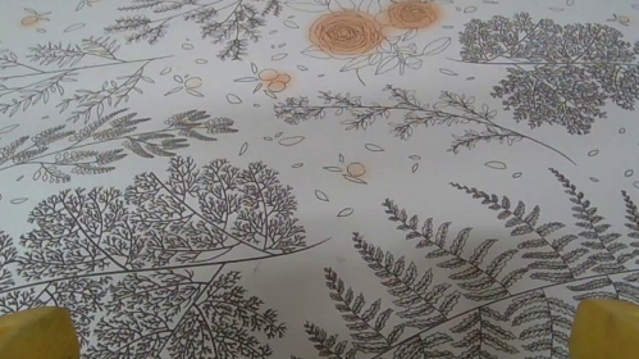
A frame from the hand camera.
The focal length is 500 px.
How far are the pincers' tips from the floral-printed table cover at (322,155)?
a) 11.7 in
b) 4.9 in
c) 7.6 in
Answer: b
